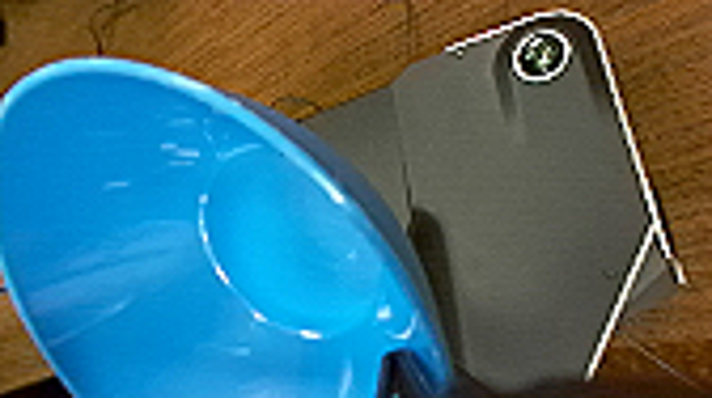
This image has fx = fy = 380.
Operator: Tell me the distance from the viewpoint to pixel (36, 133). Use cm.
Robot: 12.8 cm.
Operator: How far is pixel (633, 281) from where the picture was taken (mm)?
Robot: 346 mm.
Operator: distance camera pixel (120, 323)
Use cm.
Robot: 16.5 cm.
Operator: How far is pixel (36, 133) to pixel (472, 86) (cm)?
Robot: 41.9 cm.
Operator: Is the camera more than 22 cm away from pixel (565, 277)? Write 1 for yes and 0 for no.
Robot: 1
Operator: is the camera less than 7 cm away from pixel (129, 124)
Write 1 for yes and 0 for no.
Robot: 0
